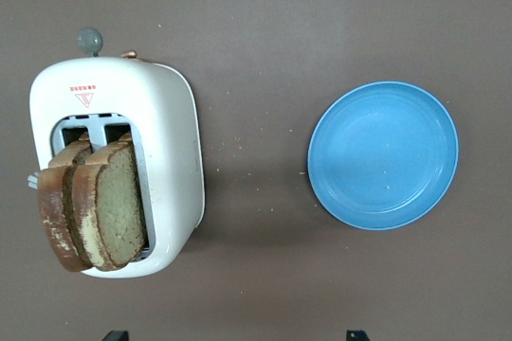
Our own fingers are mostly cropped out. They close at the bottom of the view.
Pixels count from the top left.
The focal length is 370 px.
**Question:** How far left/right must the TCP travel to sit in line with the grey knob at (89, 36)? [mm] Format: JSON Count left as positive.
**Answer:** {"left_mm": 149}

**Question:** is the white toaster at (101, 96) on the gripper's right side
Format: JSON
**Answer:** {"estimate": false}

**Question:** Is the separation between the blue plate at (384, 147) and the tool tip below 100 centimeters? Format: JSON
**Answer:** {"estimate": true}

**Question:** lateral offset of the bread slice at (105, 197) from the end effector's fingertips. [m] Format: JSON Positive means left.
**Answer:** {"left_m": 0.119}

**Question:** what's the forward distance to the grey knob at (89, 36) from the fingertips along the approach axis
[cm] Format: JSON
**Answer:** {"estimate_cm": 18.9}

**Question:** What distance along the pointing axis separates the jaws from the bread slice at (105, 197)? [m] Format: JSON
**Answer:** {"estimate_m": 0.144}

